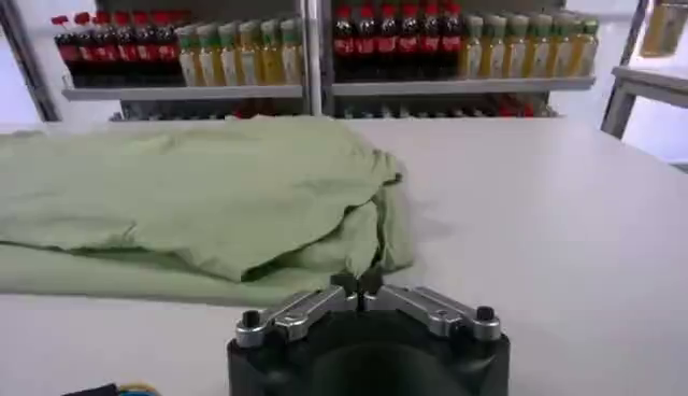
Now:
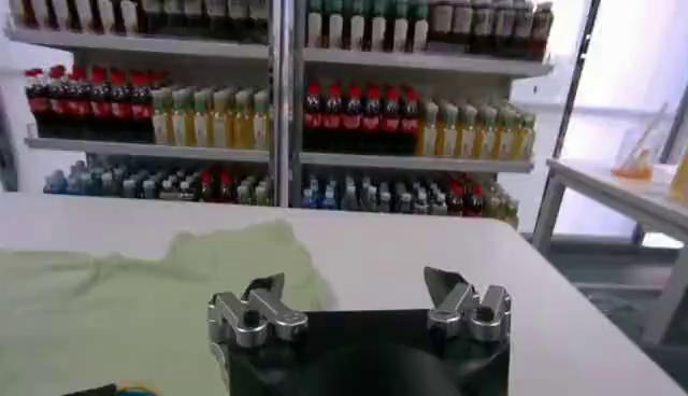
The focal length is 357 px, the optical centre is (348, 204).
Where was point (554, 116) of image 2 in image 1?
[617, 26]
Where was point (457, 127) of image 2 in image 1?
[505, 41]
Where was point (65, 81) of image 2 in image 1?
[90, 26]
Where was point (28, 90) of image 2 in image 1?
[57, 40]
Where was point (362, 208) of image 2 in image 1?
hidden
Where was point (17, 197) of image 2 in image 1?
[55, 126]
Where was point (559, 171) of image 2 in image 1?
[628, 79]
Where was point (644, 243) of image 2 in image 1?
out of view
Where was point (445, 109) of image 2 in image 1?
[491, 20]
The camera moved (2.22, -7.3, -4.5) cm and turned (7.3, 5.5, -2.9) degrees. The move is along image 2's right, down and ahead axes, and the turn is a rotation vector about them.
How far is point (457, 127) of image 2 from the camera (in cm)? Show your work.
Match in image 1: (505, 41)
Lens distortion: small
Corrected for the turn = (505, 41) rotated by (-7.3, -5.5, 2.9) degrees = (466, 104)
Shift in y = 104 - 127 = -23 px
Pixels from centre = 104 - 204 = -100 px
Depth = (focal length * move down - pixels from centre * move ahead) / shift = (357 * (-7.3) - (-100) * (-4.5)) / (-23) = (-2606.1 - 450) / (-23) = -3056.1 / (-23) = 132.9 cm
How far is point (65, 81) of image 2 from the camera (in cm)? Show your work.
Match in image 1: (90, 26)
Lens distortion: small
Corrected for the turn = (90, 26) rotated by (-7.3, -5.5, 2.9) degrees = (60, 55)
Shift in y = 55 - 81 = -26 px
Pixels from centre = 55 - 204 = -149 px
Depth = (focal length * move down - pixels from centre * move ahead) / shift = (357 * (-7.3) - (-149) * (-4.5)) / (-26) = (-2606.1 - 670.5) / (-26) = -3276.6 / (-26) = 126.0 cm
